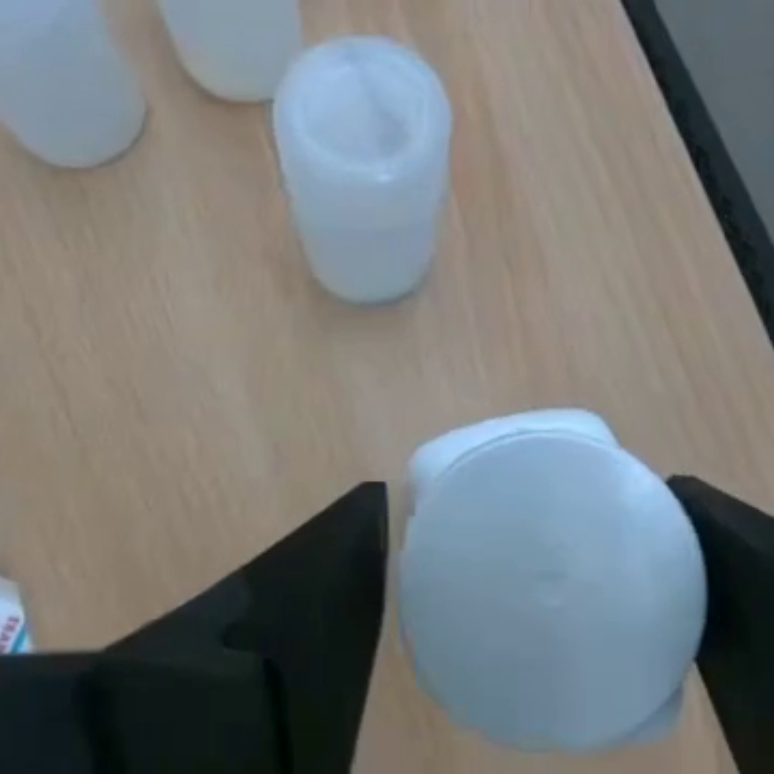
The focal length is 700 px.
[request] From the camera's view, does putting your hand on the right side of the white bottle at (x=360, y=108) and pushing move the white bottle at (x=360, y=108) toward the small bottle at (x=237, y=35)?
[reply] Yes.
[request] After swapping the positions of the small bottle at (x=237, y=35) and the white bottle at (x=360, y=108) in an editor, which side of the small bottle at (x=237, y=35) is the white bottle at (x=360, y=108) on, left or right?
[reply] Left.
